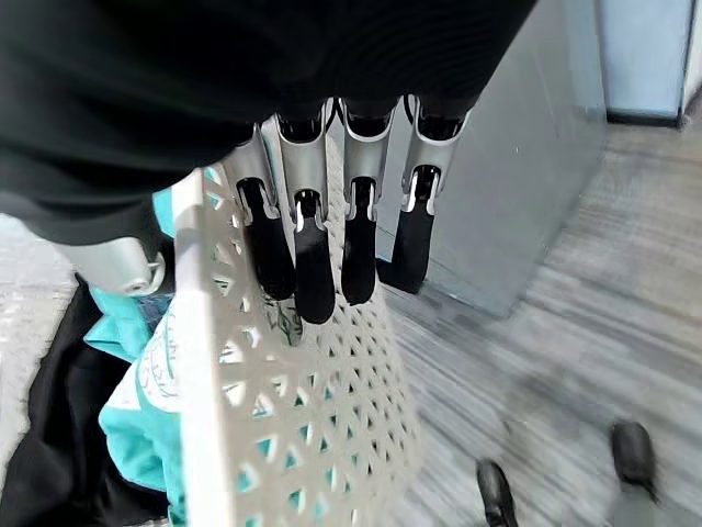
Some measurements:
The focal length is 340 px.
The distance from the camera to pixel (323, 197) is 5 inches.
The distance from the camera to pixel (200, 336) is 3 inches.
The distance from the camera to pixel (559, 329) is 30 inches.
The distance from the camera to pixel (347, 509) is 4 inches.
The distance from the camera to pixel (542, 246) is 28 inches.
